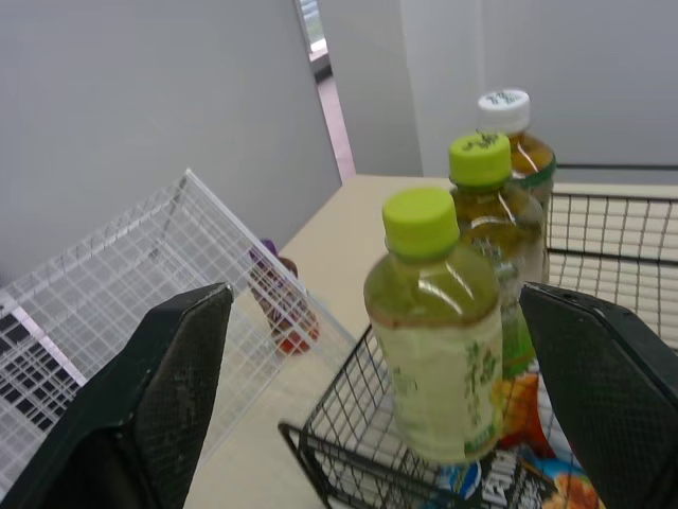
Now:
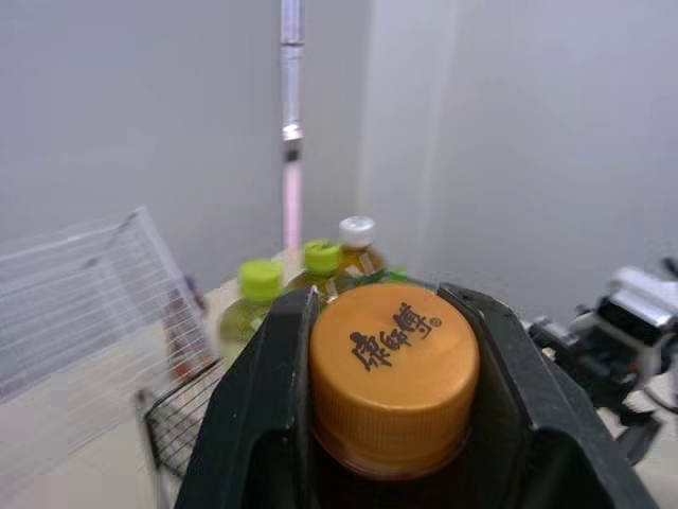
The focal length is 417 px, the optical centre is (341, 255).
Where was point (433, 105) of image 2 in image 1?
out of view
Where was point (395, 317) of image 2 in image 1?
moved
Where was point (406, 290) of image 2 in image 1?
moved
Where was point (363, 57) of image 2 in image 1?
out of view
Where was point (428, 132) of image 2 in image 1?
out of view
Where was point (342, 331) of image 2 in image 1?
moved
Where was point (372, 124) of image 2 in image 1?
[412, 0]
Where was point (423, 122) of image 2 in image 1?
out of view
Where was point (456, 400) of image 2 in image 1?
on the gripper
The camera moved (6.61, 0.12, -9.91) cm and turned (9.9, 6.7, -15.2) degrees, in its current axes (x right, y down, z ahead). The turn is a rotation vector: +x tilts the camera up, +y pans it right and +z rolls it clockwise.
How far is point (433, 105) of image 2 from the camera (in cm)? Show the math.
In image 1: out of view, so can't triangulate
Depth: about 91.3 cm
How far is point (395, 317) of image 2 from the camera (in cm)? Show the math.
In image 1: it moved, so can't triangulate
Depth: about 7.7 cm
